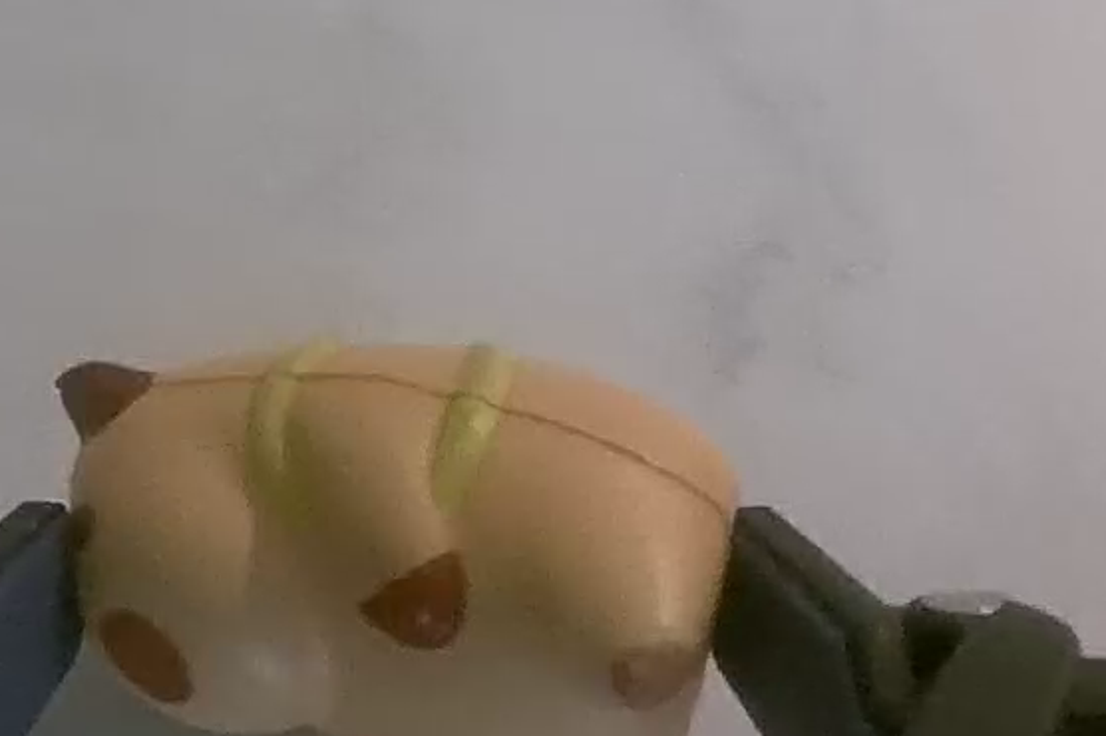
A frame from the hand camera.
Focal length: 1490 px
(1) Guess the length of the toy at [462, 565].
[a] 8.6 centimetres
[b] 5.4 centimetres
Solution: b
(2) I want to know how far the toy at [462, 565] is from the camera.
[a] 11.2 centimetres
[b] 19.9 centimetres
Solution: a
